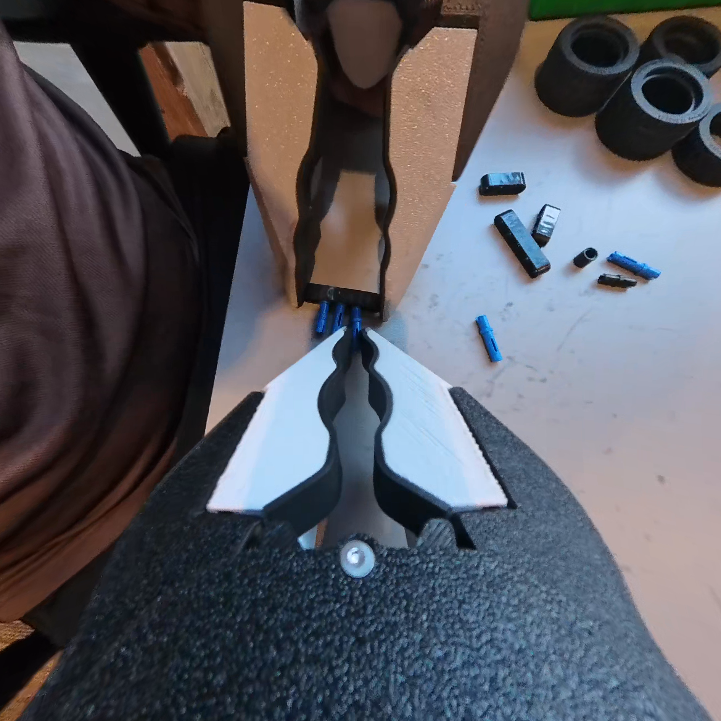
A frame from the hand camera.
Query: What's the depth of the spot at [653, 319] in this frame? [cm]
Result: 15.7 centimeters
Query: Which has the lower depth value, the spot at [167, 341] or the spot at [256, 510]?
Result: The spot at [256, 510]
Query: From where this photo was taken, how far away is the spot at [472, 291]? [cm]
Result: 16.1 centimeters
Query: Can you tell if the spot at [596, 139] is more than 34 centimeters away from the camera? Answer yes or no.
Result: No
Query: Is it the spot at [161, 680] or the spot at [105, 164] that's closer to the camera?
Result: The spot at [161, 680]
